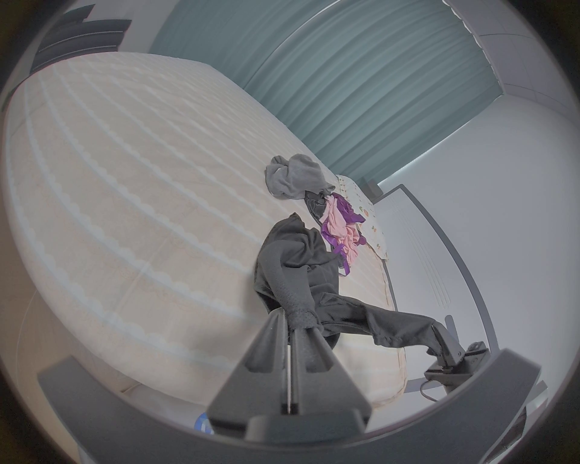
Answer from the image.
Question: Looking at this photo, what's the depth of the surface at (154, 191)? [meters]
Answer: ~0.207 meters

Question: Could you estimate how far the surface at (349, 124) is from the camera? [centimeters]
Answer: ~127.0 centimeters

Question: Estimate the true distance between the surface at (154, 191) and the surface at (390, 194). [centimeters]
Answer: ~160.7 centimeters

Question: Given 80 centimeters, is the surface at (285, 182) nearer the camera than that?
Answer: yes

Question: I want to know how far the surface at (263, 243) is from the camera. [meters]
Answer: ~0.331 meters

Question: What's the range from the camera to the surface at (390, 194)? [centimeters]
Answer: ~127.9 centimeters

